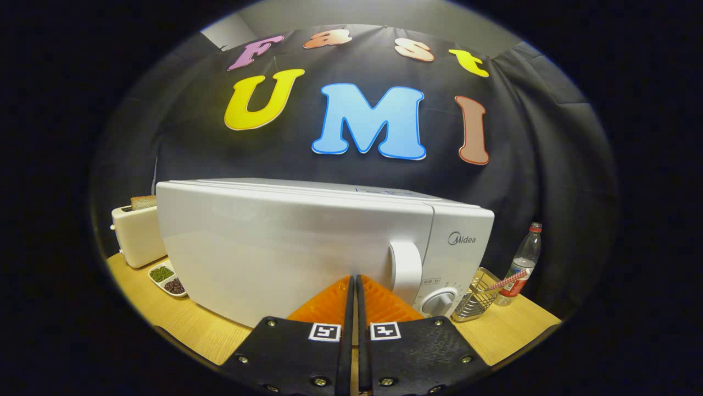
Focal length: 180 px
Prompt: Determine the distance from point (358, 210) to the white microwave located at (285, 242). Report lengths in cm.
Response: 6.3 cm

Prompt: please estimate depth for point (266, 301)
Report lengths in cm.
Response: 13.8 cm

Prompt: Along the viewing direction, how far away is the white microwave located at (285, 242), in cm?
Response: 13.0 cm

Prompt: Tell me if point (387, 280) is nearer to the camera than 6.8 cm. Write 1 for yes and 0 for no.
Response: 0

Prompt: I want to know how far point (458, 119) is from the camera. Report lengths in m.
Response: 0.474 m

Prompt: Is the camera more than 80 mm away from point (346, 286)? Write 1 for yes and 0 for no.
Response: 1

